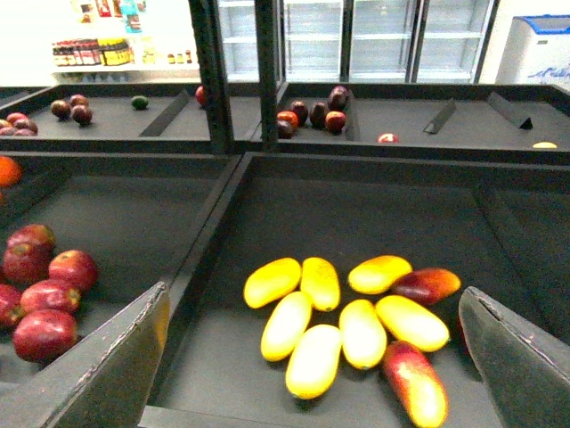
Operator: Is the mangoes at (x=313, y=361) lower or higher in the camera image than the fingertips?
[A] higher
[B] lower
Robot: [B]
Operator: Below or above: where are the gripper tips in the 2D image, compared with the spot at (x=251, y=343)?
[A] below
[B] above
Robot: [B]
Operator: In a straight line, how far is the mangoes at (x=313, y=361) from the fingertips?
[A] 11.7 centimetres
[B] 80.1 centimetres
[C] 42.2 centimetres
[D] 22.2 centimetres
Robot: [C]
